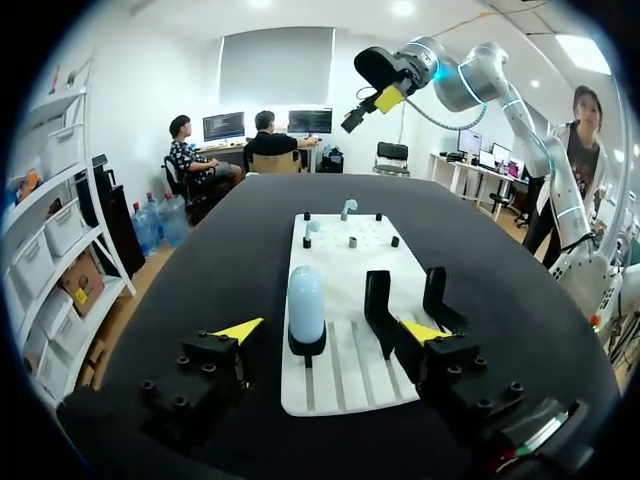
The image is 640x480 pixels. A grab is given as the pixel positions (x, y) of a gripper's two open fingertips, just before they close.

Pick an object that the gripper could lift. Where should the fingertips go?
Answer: [[346, 313], [405, 315]]

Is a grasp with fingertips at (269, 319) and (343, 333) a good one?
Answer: Yes

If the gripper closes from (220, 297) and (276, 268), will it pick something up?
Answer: No

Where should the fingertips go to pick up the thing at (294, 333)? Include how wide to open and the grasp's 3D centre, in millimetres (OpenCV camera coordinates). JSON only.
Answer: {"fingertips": [[274, 318], [340, 322]], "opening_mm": 46, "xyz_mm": [-16, 54, 139]}

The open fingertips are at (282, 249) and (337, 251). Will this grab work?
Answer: No

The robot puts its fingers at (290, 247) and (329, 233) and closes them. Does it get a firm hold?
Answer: Yes

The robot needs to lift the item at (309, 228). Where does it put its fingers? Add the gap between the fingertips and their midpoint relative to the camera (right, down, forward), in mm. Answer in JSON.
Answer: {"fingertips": [[290, 247], [329, 234]], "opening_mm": 60, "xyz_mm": [-24, -5, 272]}

